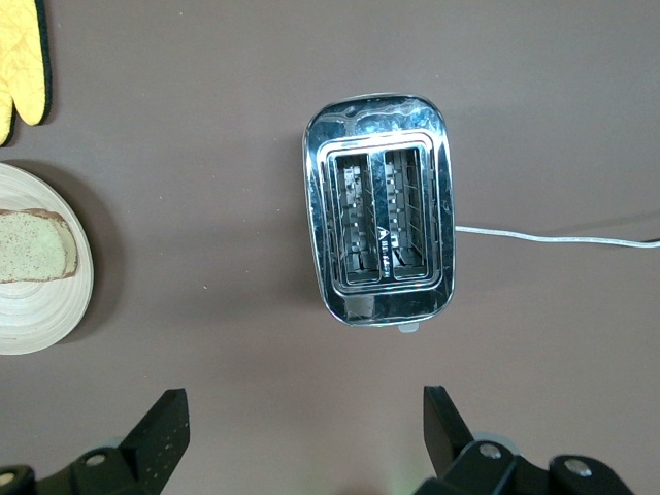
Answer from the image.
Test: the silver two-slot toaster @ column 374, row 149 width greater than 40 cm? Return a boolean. false
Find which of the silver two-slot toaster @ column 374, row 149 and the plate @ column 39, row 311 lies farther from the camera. the plate
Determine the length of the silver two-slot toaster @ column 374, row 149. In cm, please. about 24.6 cm
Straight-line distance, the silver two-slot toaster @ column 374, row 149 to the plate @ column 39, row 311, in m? about 0.594 m
